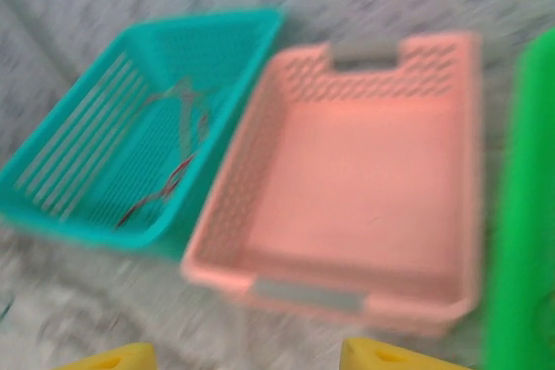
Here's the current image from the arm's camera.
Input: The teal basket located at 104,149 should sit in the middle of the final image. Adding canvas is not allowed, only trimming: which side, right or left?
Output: right
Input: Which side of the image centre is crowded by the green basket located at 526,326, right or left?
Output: right
